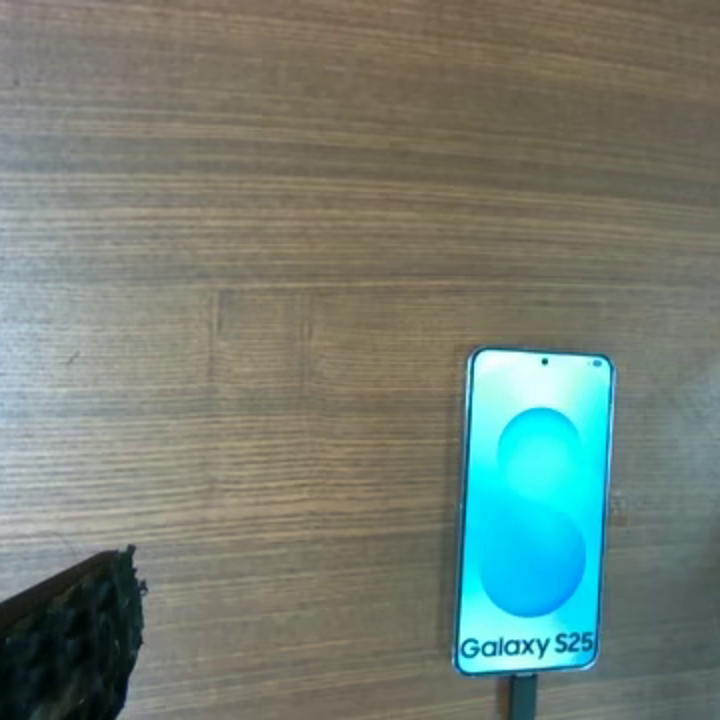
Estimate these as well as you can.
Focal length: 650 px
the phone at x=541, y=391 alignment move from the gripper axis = 39 mm right, 69 mm down
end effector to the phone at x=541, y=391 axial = 188 mm
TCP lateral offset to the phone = 39 mm right
